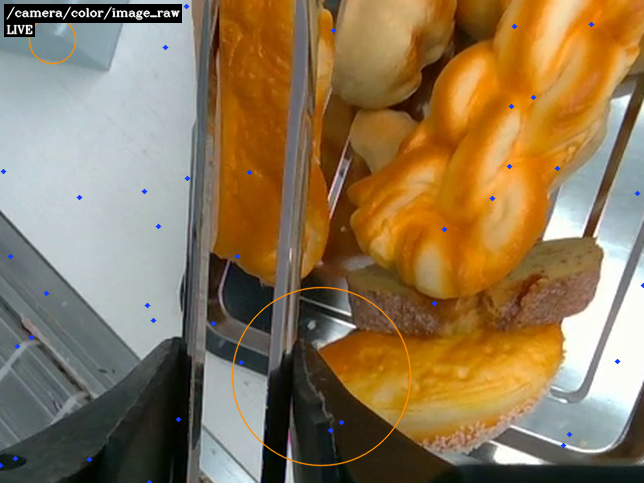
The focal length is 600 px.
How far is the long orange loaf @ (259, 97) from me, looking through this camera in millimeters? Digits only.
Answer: 153
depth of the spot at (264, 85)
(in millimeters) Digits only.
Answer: 153
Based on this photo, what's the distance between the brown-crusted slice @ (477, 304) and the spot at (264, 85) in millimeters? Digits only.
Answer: 144
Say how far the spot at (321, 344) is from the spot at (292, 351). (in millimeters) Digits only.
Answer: 195
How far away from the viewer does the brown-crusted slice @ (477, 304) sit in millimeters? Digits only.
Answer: 254
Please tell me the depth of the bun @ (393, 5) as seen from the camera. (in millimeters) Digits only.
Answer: 264
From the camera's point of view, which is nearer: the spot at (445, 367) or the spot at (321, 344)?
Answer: spot at (445, 367)
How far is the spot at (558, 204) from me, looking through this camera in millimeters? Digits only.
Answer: 315
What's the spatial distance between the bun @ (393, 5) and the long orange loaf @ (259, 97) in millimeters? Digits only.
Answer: 135
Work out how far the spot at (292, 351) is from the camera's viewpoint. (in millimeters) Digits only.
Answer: 133
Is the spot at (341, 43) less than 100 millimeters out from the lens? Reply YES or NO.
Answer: NO
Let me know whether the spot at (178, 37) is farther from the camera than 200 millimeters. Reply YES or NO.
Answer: YES
